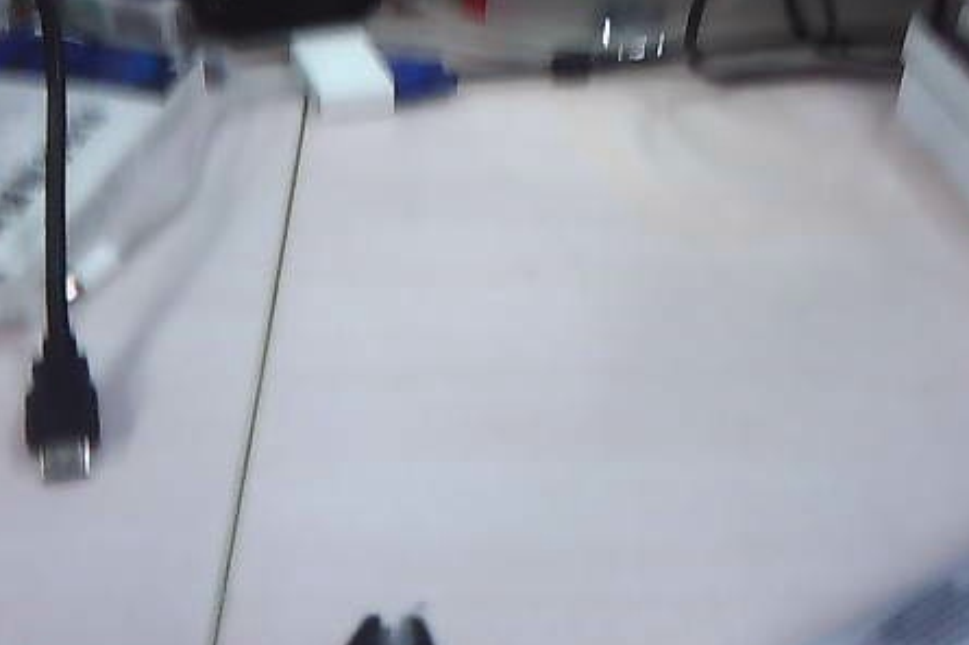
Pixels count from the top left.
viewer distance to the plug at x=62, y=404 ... 29.3cm
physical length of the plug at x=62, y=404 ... 4.4cm
